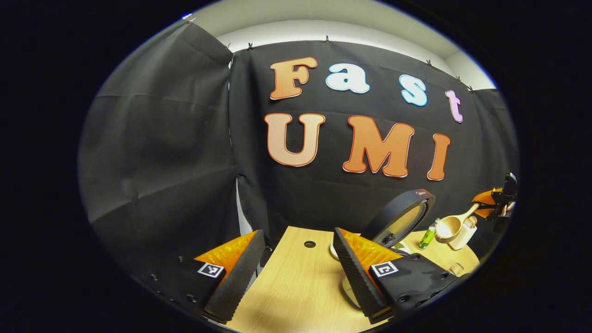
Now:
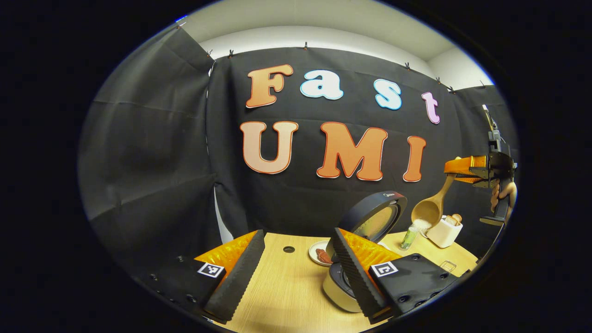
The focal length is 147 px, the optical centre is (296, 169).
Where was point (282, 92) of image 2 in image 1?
[307, 84]
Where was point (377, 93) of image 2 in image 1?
[403, 89]
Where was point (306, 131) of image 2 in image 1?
[333, 124]
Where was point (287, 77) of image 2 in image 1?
[312, 70]
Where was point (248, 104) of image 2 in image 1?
[272, 96]
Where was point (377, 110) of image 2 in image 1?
[403, 105]
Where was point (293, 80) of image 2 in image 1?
[318, 72]
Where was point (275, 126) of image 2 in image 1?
[302, 118]
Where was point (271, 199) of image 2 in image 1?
[295, 193]
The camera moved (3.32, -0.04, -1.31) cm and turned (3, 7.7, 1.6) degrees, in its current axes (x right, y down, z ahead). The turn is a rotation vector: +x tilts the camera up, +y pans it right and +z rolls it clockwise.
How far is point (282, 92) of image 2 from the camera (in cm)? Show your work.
Same point in image 1: (307, 84)
Lens distortion: too large to triangulate
Depth by eye ≈ 70.5 cm
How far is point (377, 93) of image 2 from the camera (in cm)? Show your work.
Same point in image 1: (403, 89)
Lens distortion: too large to triangulate
Depth by eye ≈ 65.4 cm
